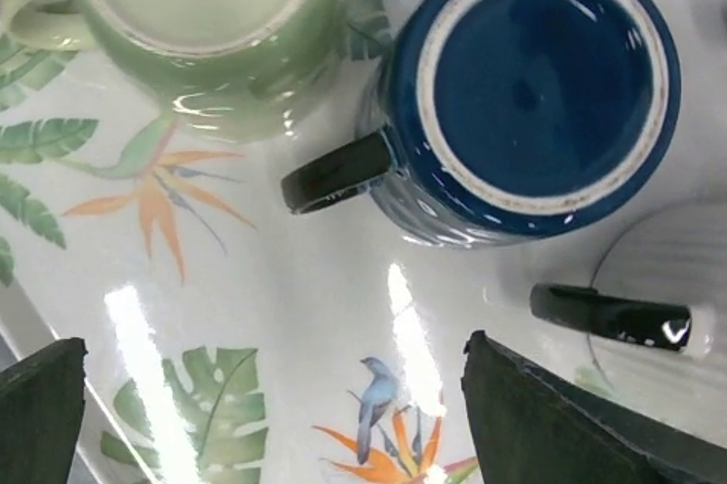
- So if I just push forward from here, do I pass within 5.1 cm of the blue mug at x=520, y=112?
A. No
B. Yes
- A
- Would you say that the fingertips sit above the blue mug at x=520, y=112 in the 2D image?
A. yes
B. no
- B
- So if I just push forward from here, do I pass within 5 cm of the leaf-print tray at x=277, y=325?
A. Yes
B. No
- B
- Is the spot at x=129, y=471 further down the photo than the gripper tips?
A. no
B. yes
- B
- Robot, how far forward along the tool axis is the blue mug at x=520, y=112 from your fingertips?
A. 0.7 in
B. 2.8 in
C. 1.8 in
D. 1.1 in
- B
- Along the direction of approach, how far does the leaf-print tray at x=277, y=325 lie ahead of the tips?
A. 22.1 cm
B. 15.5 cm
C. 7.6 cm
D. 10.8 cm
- C
